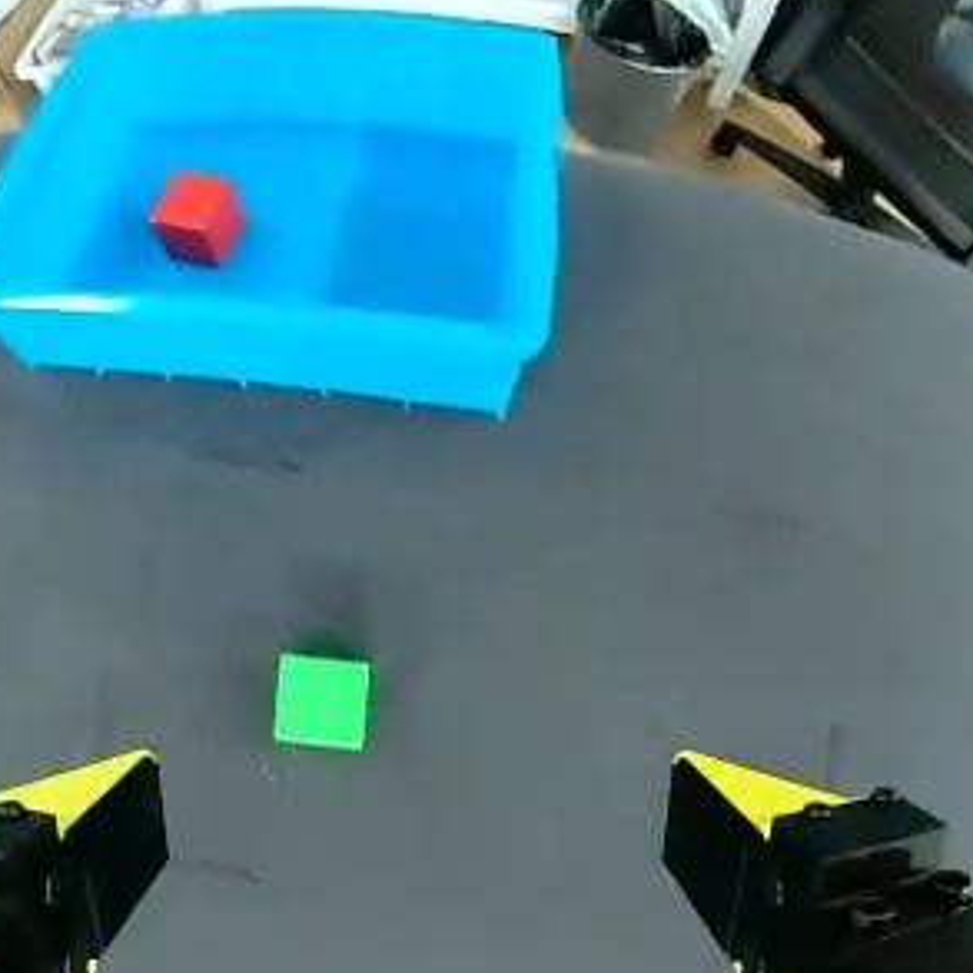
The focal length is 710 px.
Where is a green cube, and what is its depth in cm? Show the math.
Location: (320, 708)
Edge pixels: (278, 698), (368, 705)
Apparent size = sqrt((368 - 278)^2 + (705 - 698)^2) = 90 px
True size: about 2.9 cm
Depth = focal length * true size / apparent size = 710 * 2.9 / 90 = 22.9 cm
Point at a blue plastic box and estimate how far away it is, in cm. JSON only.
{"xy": [386, 144], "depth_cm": 30.8}
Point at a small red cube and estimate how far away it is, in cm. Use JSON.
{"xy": [200, 207], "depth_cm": 26.0}
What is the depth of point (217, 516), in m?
0.262
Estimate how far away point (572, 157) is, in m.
0.314
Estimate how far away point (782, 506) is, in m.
0.276
